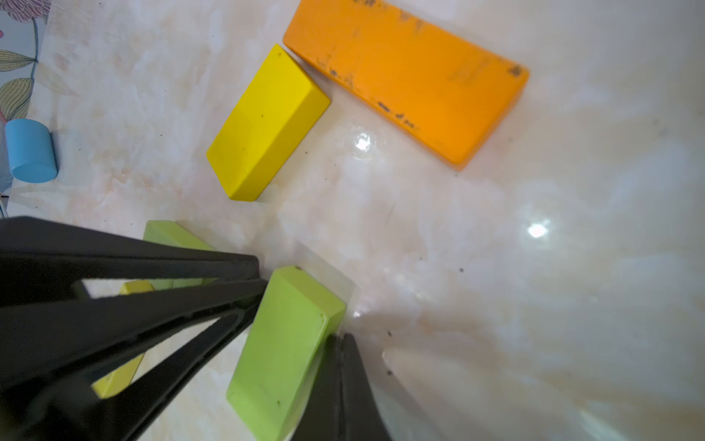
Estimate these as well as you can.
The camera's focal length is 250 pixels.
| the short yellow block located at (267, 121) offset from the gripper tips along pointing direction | 5 centimetres |
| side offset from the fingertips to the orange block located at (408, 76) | 2 centimetres right |
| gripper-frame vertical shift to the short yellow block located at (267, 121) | 7 centimetres up |
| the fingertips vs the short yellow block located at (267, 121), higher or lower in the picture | lower |
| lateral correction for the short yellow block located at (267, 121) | 3 centimetres left |
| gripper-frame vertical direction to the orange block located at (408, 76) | up |
